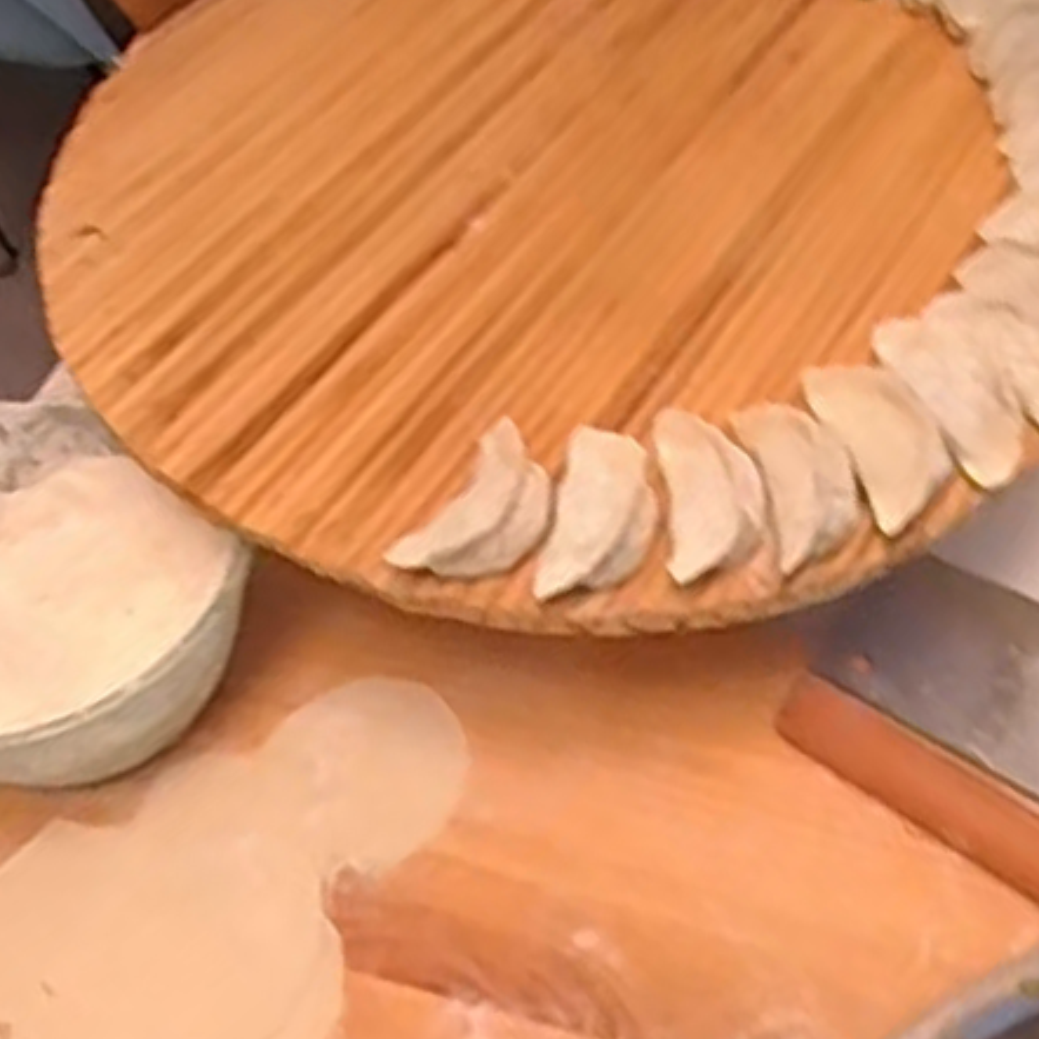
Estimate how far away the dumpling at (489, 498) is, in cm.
46.5
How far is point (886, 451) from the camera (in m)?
0.480
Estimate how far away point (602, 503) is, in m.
0.455
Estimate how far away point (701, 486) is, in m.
0.455
